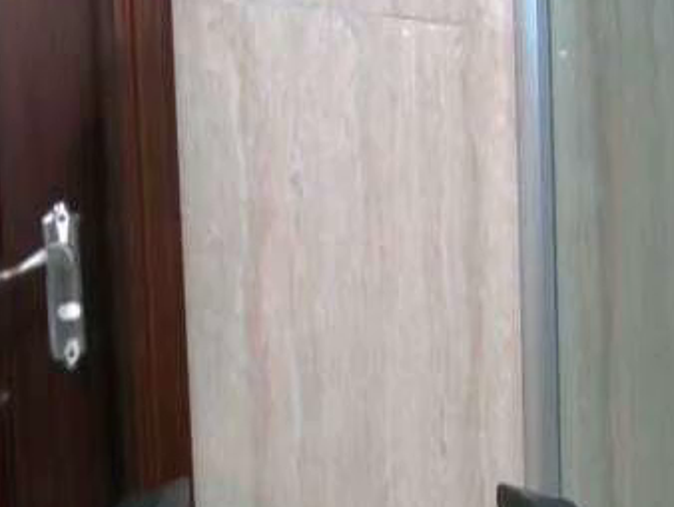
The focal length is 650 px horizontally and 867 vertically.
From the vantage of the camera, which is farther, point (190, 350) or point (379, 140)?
point (379, 140)

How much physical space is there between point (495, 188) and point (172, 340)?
0.474 m

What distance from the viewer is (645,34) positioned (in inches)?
31.14

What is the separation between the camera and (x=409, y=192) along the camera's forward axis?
2.827 ft

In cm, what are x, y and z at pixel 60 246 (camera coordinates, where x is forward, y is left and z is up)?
(75.9, 33.0, 0.6)

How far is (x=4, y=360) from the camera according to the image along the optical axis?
0.745 m

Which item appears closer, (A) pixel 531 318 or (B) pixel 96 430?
(B) pixel 96 430

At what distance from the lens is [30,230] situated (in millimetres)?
757

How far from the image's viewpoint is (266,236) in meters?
0.779

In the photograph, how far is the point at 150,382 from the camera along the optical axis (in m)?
0.705

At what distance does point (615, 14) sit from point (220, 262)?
1.767ft

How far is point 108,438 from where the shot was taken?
77.9cm

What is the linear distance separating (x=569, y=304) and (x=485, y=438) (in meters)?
0.178

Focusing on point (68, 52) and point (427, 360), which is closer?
point (68, 52)

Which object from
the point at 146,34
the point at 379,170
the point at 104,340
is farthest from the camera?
the point at 379,170

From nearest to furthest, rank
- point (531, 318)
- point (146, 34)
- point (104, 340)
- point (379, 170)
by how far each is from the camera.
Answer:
point (146, 34)
point (104, 340)
point (379, 170)
point (531, 318)

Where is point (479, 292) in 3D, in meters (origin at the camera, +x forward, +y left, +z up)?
(0.907, -0.194, -0.041)

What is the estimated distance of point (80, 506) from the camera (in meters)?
0.777

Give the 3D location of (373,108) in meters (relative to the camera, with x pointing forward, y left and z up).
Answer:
(0.839, -0.044, 0.138)

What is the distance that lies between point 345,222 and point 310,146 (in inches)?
3.32

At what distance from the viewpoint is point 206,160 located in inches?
29.48

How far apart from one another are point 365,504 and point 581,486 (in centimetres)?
29.0

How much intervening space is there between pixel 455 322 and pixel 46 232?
530 millimetres
